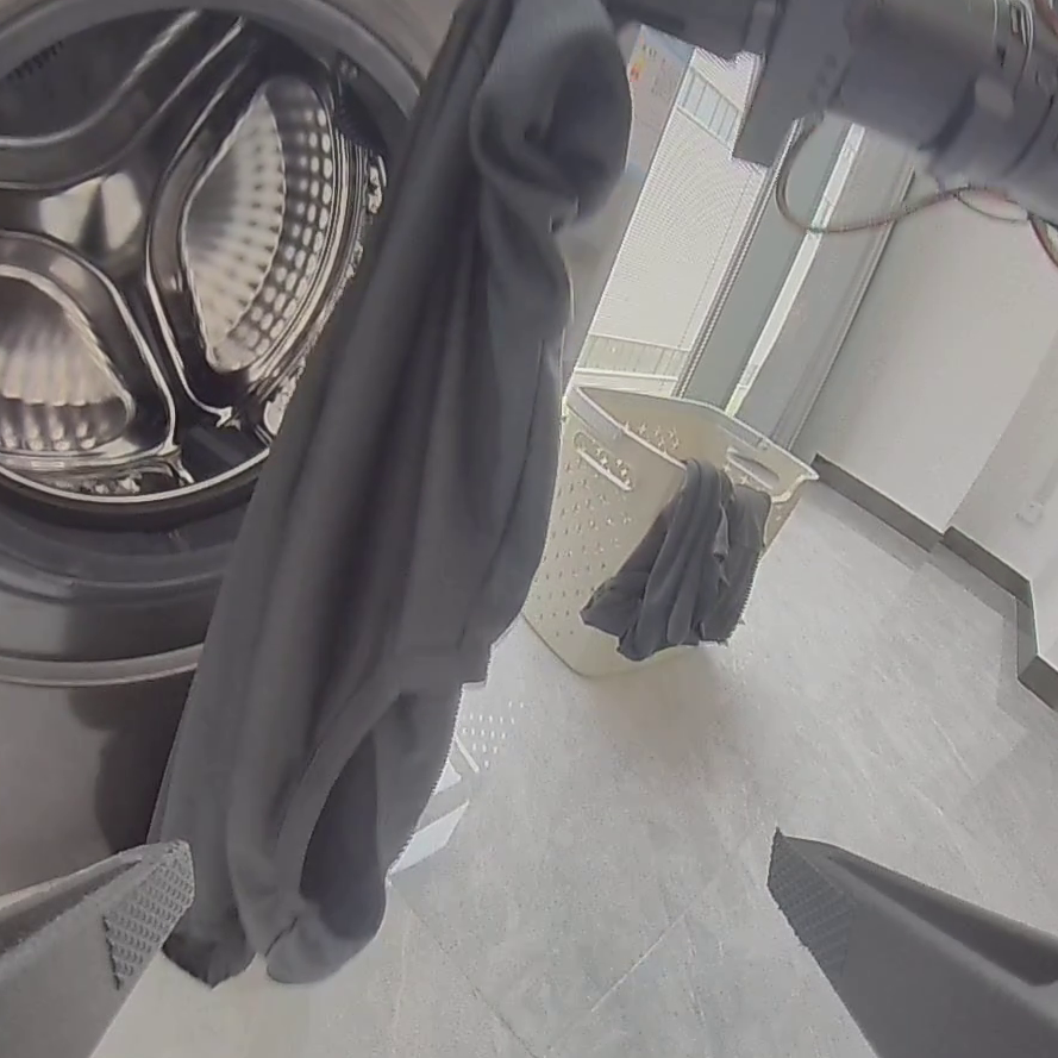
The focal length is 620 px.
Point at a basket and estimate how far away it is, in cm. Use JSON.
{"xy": [623, 440], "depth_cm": 73.6}
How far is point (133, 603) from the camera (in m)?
0.33
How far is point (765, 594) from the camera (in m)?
1.29
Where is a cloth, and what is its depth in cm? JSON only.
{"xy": [686, 587], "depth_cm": 69.6}
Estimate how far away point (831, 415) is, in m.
2.10
